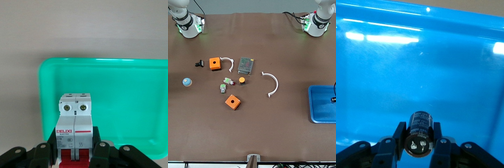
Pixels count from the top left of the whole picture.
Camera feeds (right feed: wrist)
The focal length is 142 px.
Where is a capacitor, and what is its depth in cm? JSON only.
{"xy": [420, 124], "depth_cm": 14.2}
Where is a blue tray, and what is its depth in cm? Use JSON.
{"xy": [365, 76], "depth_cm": 22.2}
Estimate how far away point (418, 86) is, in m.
0.23
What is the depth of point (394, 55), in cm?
21.4
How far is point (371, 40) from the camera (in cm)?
20.8
